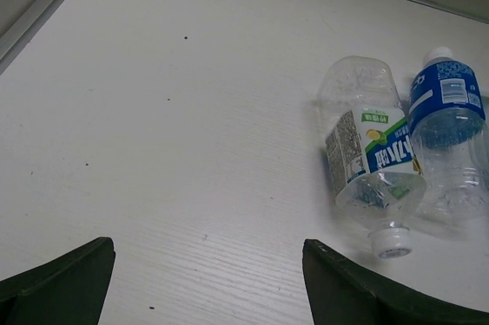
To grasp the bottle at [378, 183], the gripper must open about 70 mm.
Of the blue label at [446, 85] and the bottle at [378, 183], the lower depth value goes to the bottle.
